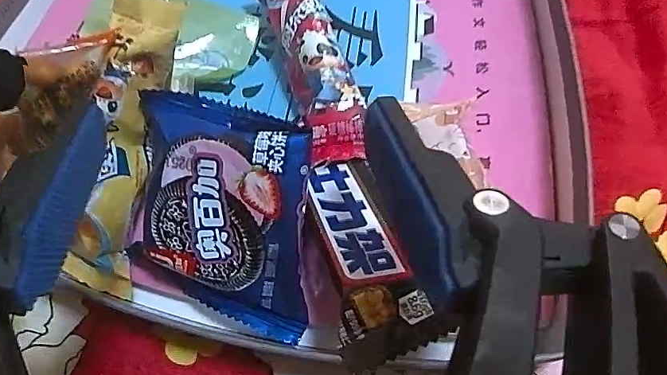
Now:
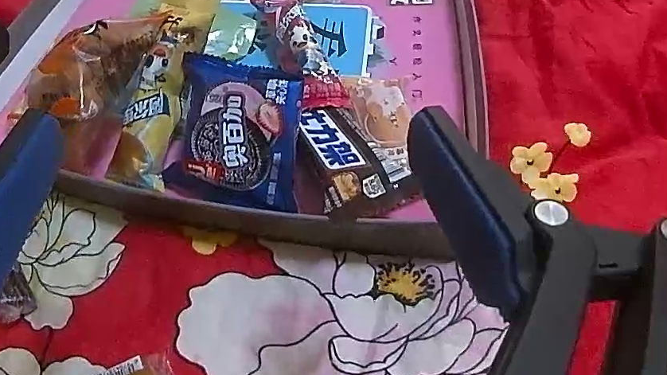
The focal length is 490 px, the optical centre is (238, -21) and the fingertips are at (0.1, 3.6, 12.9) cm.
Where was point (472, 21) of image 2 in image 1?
out of view
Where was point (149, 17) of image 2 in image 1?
[95, 38]
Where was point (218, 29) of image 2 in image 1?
[205, 35]
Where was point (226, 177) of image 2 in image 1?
[202, 273]
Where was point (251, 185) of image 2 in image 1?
[237, 285]
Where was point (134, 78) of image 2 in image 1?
[85, 121]
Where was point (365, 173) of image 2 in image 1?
[403, 287]
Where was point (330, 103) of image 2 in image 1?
[357, 152]
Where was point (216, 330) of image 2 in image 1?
out of view
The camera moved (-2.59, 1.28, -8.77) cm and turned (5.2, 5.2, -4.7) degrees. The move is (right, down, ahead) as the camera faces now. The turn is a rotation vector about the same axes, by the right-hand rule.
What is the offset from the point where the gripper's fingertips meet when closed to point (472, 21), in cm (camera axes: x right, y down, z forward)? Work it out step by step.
In image 1: out of view, so can't triangulate
Estimated depth: about 25.8 cm
Right of the camera: about 13.5 cm
Down from the camera: about 2.4 cm
From the fingertips = (right, down, depth) - fingertips = (13.5, 2.4, 25.8) - (0.1, 3.6, 12.9) = (13.4, -1.2, 12.9) cm
Between the fingers? no
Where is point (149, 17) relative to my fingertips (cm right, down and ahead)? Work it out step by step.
In image 1: (95, 38)
Lens distortion: small
With the camera's turn undone = (95, 38) rotated by (-5.2, -5.2, 4.7) degrees = (36, 72)
Parallax in x = 36 - 149 = -113 px
Pixels from centre = 36 - 238 = -202 px
Depth = (focal length * move right - pixels from centre * move ahead) / parallax = (490 * (-2.59) - (-202) * (-8.77)) / (-113) = (-1269.1 - 1771.54) / (-113) = -3040.64 / (-113) = 26.9 cm
Right of the camera: about -5.0 cm
Down from the camera: about 2.2 cm
From the fingertips = (right, down, depth) - fingertips = (-5.0, 2.2, 26.9) - (0.1, 3.6, 12.9) = (-5.1, -1.4, 14.0) cm
Between the fingers? no
